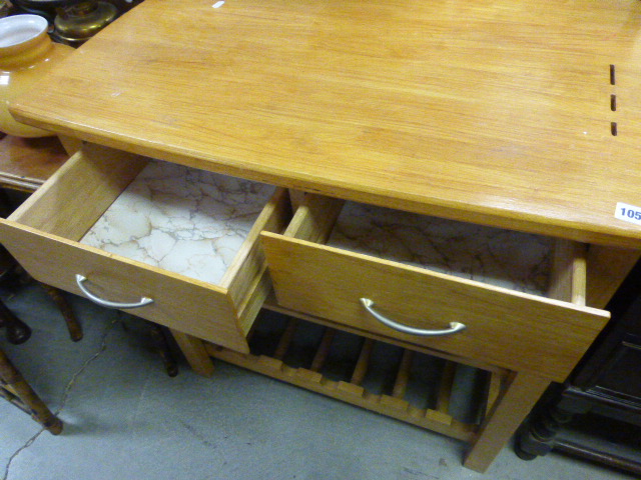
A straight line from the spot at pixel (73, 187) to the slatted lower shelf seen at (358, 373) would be 58.9 cm long.
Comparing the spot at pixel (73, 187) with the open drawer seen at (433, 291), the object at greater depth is the spot at pixel (73, 187).
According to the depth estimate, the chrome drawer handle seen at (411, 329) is 75.5 cm from the camera.
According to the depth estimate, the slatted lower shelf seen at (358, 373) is 113.9 cm from the camera.
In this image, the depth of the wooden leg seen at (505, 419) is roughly 91.1 cm.
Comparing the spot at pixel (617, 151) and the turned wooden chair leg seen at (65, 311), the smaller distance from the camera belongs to the spot at pixel (617, 151).
